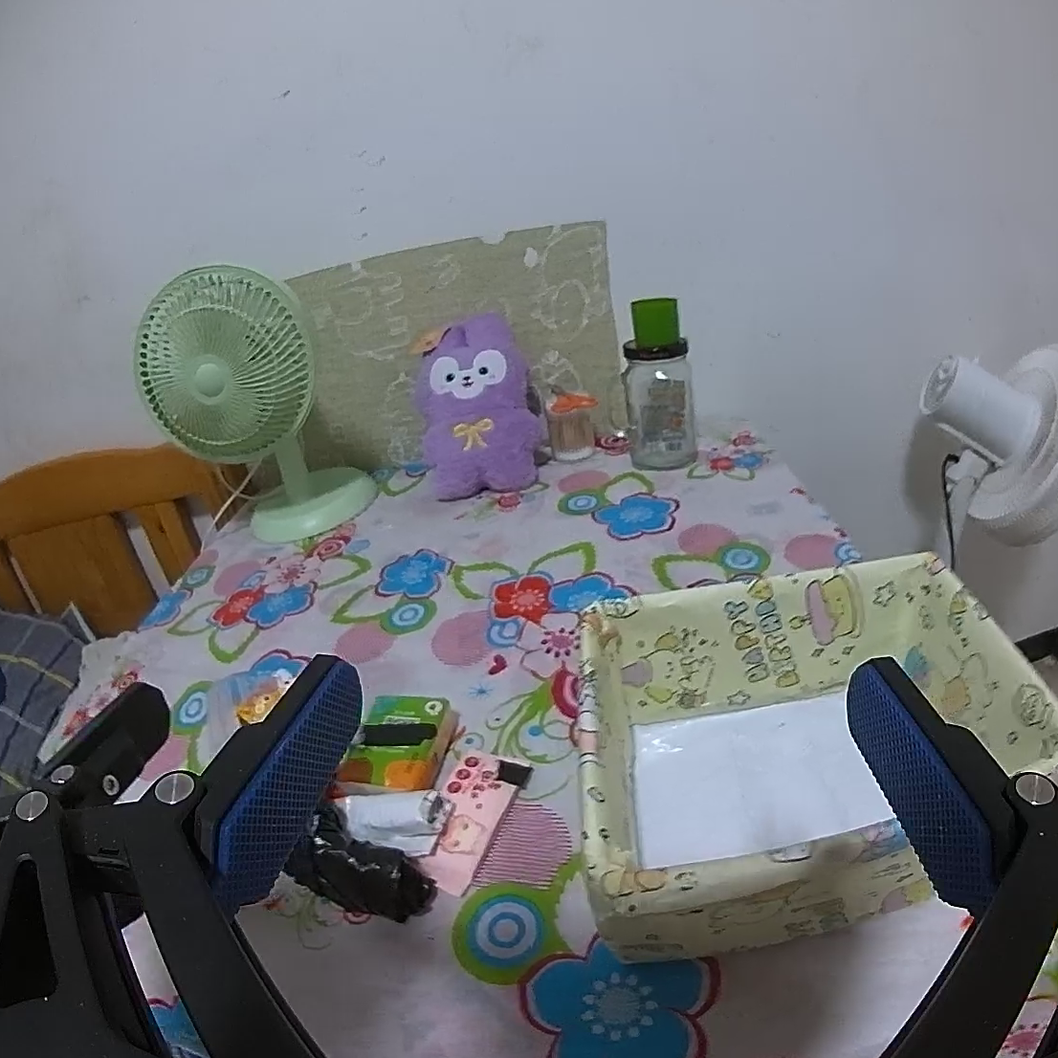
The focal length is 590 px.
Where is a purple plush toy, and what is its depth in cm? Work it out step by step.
Position in the image: (482, 436)
Edge pixels: (422, 417), (526, 397)
Span in the image = √((526 - 422)² + (417 - 397)²) = 106 px
Real span ≈ 12.3 cm
Distance = focal length × real span / span in the image = 590 × 12.3 / 106 = 68.5 cm
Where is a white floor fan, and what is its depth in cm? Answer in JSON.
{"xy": [1035, 428], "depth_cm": 61.5}
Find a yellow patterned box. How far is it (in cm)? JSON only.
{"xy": [769, 639], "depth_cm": 29.8}
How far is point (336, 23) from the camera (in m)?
0.518
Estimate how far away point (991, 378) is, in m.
0.636
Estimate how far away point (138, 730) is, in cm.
10.7
